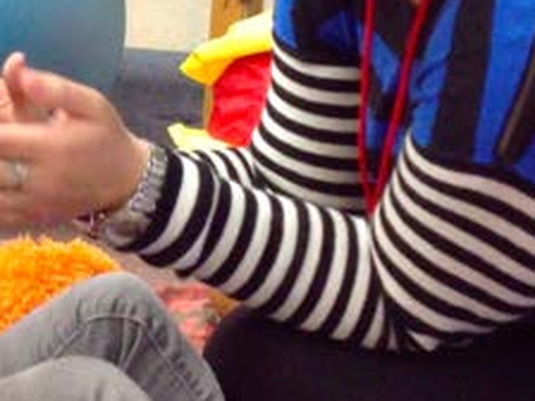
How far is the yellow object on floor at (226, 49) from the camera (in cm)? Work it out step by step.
Endpoints: (180, 72), (271, 17)
Actual size: about 15.0 cm
Apparent size = sqrt((271 - 180)^2 + (72 - 17)^2) = 106 px
Focal length: about 1430 px
Depth = focal length * actual size / apparent size = 1430 * 15.0 / 106 = 202.4 cm
